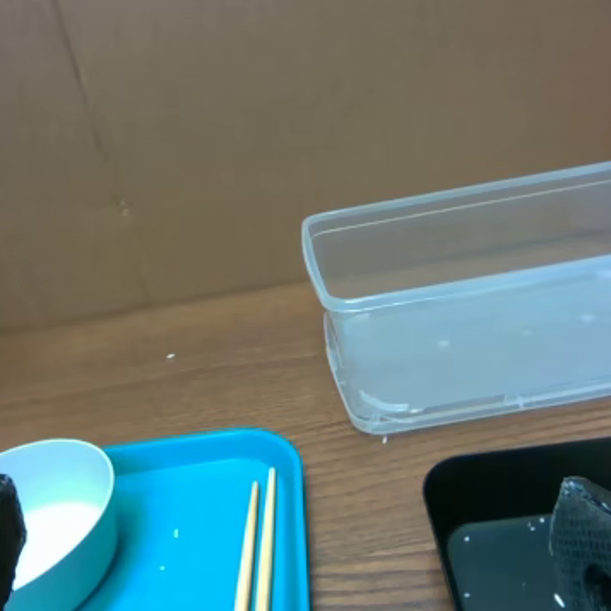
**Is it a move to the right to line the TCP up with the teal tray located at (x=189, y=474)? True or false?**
False

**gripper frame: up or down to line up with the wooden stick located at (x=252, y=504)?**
In the end effector's frame, pointing straight at the wooden stick located at (x=252, y=504) requires the gripper to move down.

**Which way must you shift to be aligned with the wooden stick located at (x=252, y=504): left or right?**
Left!

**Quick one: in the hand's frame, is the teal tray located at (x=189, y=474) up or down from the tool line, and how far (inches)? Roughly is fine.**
The TCP, moving up or down in the end effector's frame to center on the teal tray located at (x=189, y=474), needs to go 7 in down.

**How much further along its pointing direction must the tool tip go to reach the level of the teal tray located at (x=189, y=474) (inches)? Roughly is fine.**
Something like 9 in.

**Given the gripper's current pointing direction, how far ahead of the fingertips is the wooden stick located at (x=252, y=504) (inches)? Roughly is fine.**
The wooden stick located at (x=252, y=504) is 7 in ahead.

